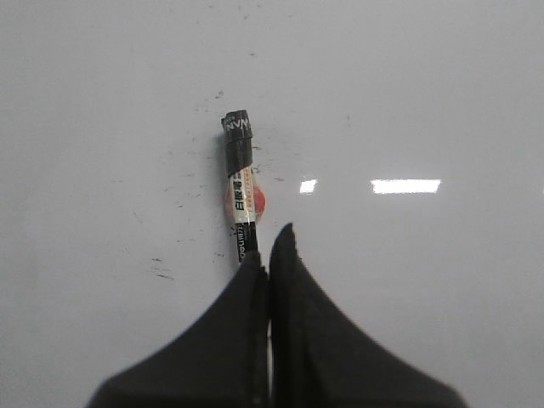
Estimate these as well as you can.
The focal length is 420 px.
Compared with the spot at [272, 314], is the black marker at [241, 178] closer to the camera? No
